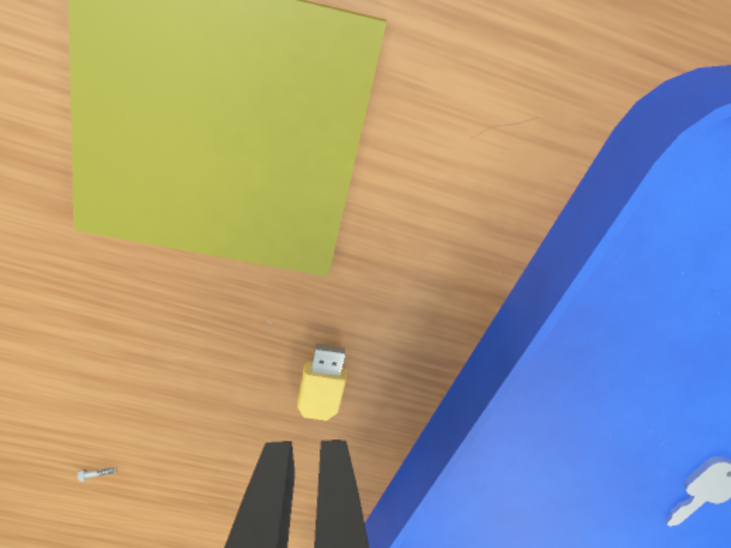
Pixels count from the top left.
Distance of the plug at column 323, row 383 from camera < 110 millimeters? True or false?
False

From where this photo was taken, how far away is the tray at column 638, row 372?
248 millimeters

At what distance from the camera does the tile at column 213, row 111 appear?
185 millimeters

